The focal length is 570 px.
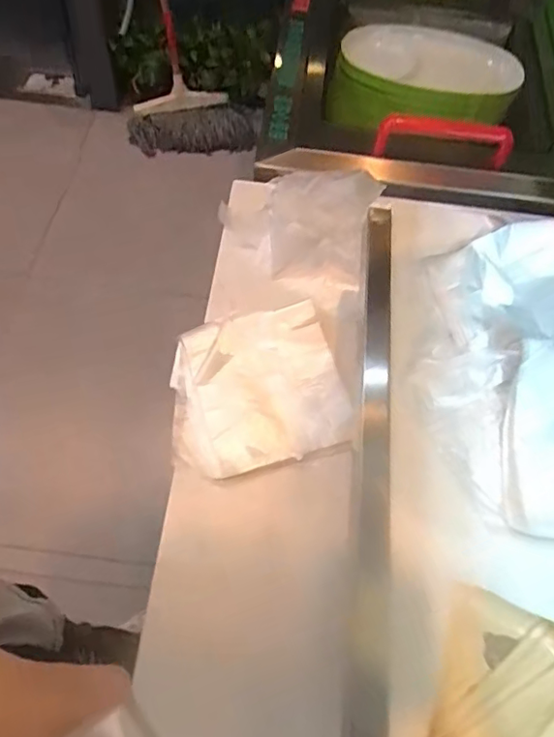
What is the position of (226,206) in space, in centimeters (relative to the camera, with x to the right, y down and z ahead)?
(-7.5, -24.0, 84.6)

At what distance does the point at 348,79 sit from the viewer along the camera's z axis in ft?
3.58

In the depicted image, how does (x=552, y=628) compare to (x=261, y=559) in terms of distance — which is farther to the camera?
(x=261, y=559)

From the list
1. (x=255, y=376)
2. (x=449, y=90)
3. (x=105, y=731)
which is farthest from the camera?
(x=449, y=90)

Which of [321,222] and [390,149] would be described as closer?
[321,222]

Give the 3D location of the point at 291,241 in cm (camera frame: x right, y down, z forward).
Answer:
(2.0, -18.1, 81.0)

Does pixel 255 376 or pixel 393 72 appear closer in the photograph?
pixel 255 376

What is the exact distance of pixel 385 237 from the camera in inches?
28.28

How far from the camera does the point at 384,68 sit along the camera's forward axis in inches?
44.16

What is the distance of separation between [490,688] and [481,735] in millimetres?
36

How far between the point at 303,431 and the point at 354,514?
11.3cm

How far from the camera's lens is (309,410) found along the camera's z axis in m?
0.70

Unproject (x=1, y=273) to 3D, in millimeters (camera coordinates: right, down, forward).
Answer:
(-814, -282, 1689)

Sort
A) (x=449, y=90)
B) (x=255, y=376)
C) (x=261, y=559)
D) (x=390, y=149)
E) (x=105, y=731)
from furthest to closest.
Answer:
1. (x=449, y=90)
2. (x=390, y=149)
3. (x=255, y=376)
4. (x=261, y=559)
5. (x=105, y=731)

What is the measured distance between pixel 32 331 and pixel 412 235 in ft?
4.41

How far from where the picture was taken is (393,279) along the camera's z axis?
0.68m

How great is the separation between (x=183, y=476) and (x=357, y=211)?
0.44 metres

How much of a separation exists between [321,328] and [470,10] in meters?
0.99

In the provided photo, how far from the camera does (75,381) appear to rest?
1736 millimetres

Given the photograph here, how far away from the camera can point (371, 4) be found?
1225 millimetres

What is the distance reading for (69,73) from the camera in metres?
1.99

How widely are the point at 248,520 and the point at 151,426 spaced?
1.11 m

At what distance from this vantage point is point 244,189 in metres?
0.87
